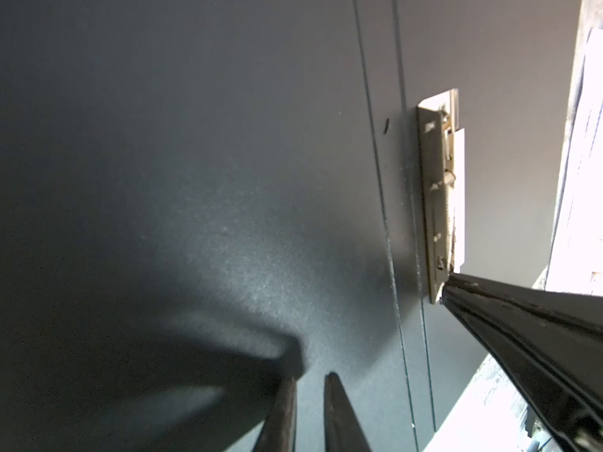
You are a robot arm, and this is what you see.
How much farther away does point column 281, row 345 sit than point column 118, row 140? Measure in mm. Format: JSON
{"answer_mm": 33}
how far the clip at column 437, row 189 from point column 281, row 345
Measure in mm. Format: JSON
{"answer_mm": 89}
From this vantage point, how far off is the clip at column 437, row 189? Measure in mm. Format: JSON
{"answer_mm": 116}
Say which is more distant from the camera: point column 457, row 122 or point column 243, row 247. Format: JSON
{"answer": "point column 457, row 122"}
